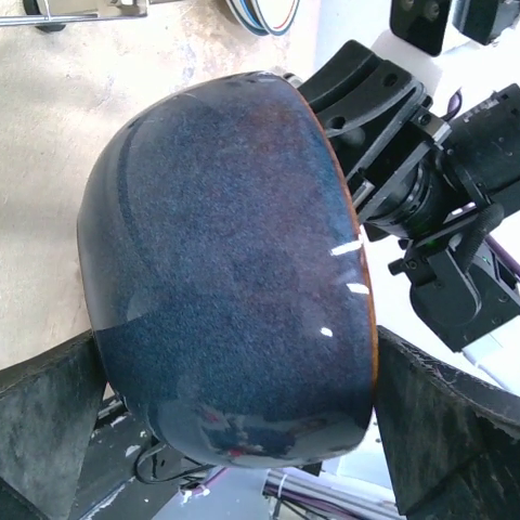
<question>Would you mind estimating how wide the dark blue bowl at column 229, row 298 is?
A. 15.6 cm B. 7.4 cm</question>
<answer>B</answer>
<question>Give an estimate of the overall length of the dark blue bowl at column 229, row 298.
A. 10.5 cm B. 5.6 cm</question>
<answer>A</answer>
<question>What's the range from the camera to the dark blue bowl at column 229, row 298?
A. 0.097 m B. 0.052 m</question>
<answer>A</answer>
